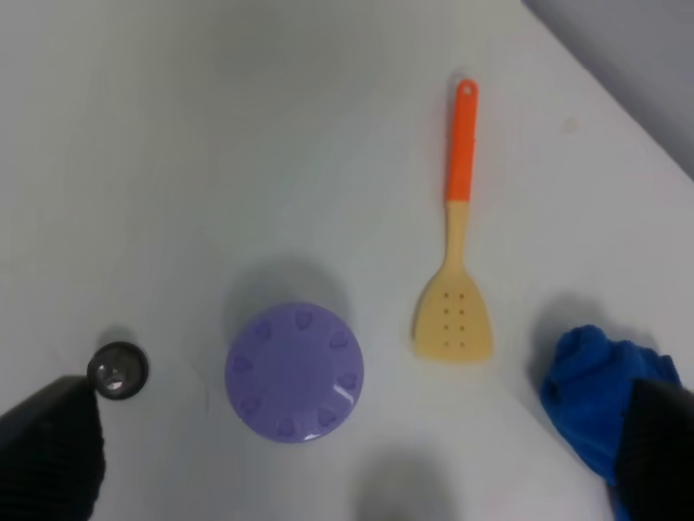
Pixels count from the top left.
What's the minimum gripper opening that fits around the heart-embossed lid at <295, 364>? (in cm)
7.0cm

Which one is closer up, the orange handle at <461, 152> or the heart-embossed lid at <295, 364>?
The heart-embossed lid is nearer.

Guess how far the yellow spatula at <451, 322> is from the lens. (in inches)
It's 16.0in away.

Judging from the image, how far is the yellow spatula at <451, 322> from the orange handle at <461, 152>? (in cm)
They're about 10.8cm apart.

